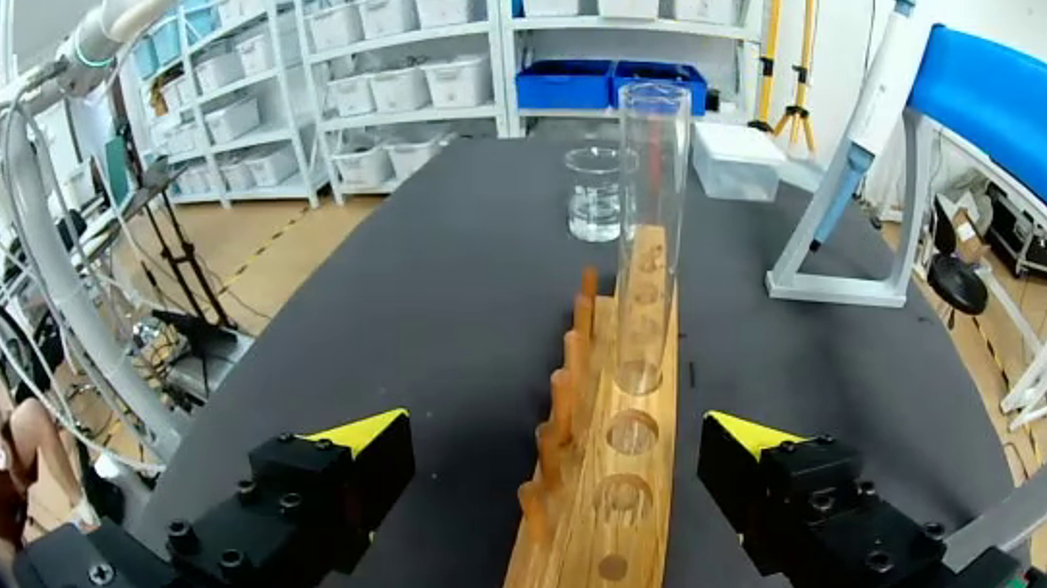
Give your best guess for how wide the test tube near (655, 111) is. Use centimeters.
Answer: 1.9 cm
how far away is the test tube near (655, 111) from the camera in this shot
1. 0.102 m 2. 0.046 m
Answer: 1.
